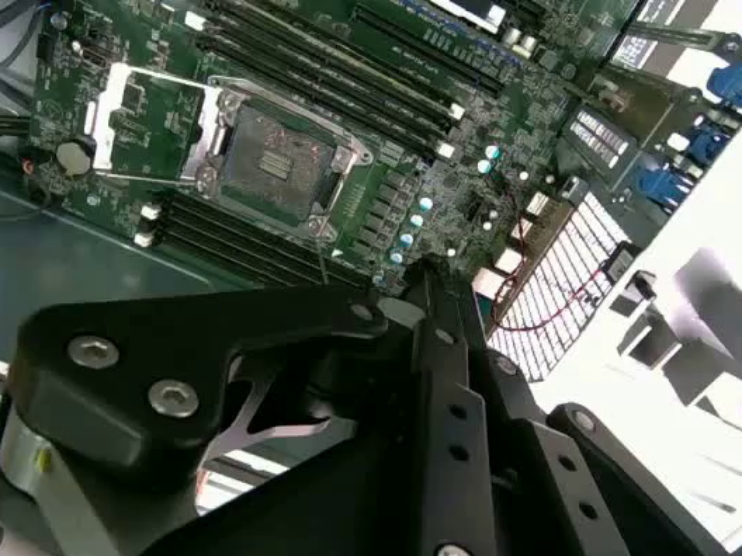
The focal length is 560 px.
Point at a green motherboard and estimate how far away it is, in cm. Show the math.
Location: (278, 141)
Edges: (31, 145), (555, 145)
Apparent span = 555 - 31 = 524 px
True span ≈ 31.9 cm
Distance from the camera = focal length · true span / apparent span = 560 · 31.9 / 524 = 34.1 cm
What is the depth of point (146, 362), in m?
0.078
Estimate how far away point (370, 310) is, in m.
0.122
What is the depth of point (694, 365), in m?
0.401
